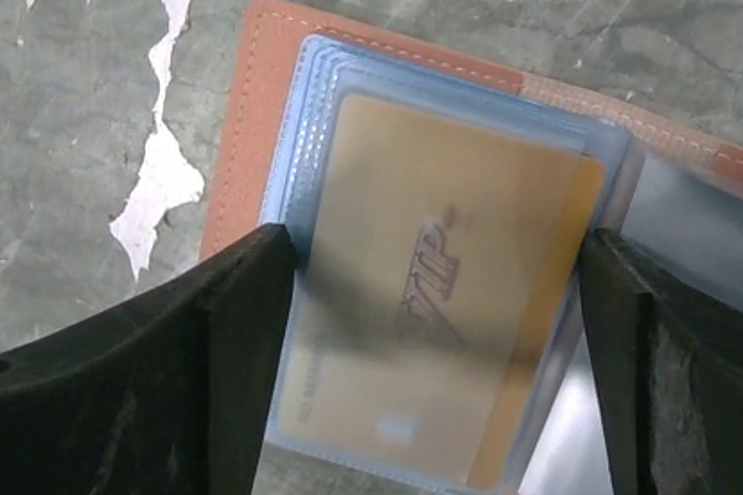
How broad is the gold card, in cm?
5.5
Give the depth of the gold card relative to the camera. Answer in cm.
14.8
